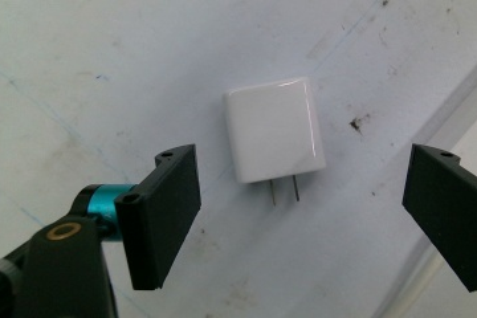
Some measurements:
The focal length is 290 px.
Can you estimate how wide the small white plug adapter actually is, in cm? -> 4.5 cm
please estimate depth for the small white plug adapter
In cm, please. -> 14.4 cm
